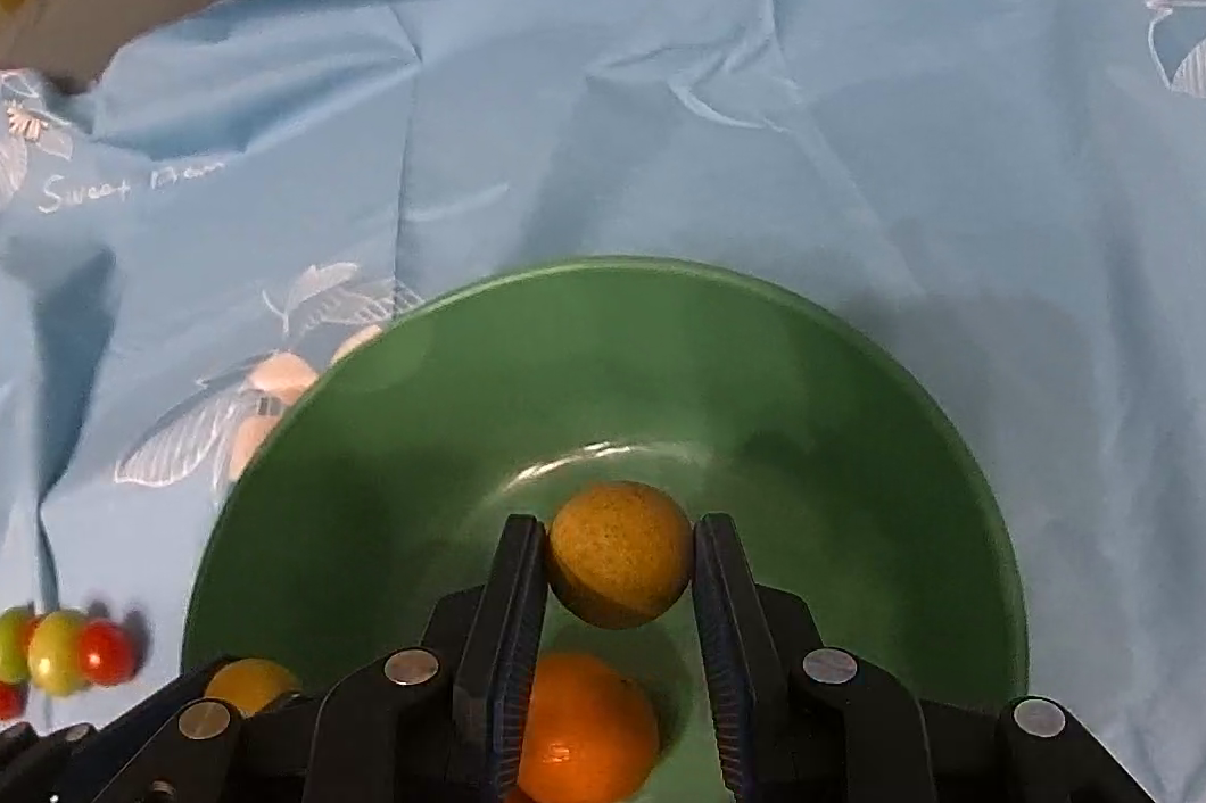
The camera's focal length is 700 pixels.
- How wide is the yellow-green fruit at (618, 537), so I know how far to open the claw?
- The span of the yellow-green fruit at (618, 537) from edge to edge is 2.2 centimetres.
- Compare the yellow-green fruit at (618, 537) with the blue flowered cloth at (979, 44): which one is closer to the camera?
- Weighing the yellow-green fruit at (618, 537) against the blue flowered cloth at (979, 44) for camera distance, the nearer is the yellow-green fruit.
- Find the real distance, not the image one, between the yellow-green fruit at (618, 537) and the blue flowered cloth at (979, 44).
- The real-world distance between the yellow-green fruit at (618, 537) and the blue flowered cloth at (979, 44) is approximately 35.4 centimetres.
